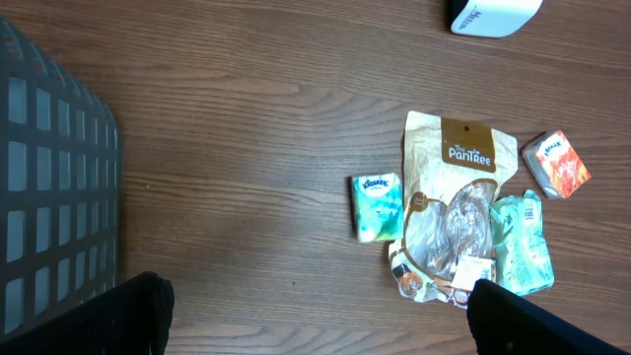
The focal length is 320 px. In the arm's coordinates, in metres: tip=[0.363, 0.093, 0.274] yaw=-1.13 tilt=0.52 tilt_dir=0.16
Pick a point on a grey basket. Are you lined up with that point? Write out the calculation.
Grey basket: at (60, 133)
Going straight down, the gripper lands at: (278, 217)
Gap right in the image ≈ -0.146 m
Gap up in the image ≈ 0.066 m
Image right, in the arm's axes = (cos(yaw), sin(yaw)) = (cos(-1.13), sin(-1.13)) = (0.427, -0.904)
Image up, in the arm's axes = (-sin(yaw), cos(yaw)) = (0.904, 0.427)
Move = gap right * image right + gap up * image up = -0.146 * (0.427, -0.904) + 0.066 * (0.904, 0.427) = (-0.003, 0.160) m
Target = tip + move = (0.363, 0.093) + (-0.003, 0.160) = (0.360, 0.253) m
Distance to move = sqrt((-0.003)^2 + 0.160^2) = 0.160 m
Lined up (within 0.02 m)? 0.160 >= 0.02, so no
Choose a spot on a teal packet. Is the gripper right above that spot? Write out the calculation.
Teal packet: at (525, 265)
Going straight down, the gripper lands at: (278, 217)
Gap right in the image ≈ 0.300 m
Gap up in the image ≈ -0.058 m
Image right, in the arm's axes = (cos(yaw), sin(yaw)) = (cos(-1.13), sin(-1.13)) = (0.427, -0.904)
Image up, in the arm's axes = (-sin(yaw), cos(yaw)) = (0.904, 0.427)
Move = gap right * image right + gap up * image up = 0.300 * (0.427, -0.904) + (-0.058) * (0.904, 0.427) = (0.076, -0.296) m
Target = tip + move = (0.363, 0.093) + (0.076, -0.296) = (0.439, -0.203) m
Distance to move = sqrt(0.076^2 + (-0.296)^2) = 0.306 m
Lined up (within 0.02 m)? 0.306 >= 0.02, so no
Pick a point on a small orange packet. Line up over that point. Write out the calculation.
Small orange packet: at (557, 168)
Going straight down, the gripper lands at: (278, 217)
Gap right in the image ≈ 0.349 m
Gap up in the image ≈ 0.064 m
Image right, in the arm's axes = (cos(yaw), sin(yaw)) = (cos(-1.13), sin(-1.13)) = (0.427, -0.904)
Image up, in the arm's axes = (-sin(yaw), cos(yaw)) = (0.904, 0.427)
Move = gap right * image right + gap up * image up = 0.349 * (0.427, -0.904) + 0.064 * (0.904, 0.427) = (0.207, -0.288) m
Target = tip + move = (0.363, 0.093) + (0.207, -0.288) = (0.570, -0.195) m
Distance to move = sqrt(0.207^2 + (-0.288)^2) = 0.355 m
Already lined up (within 0.02 m)? 0.355 >= 0.02, so no
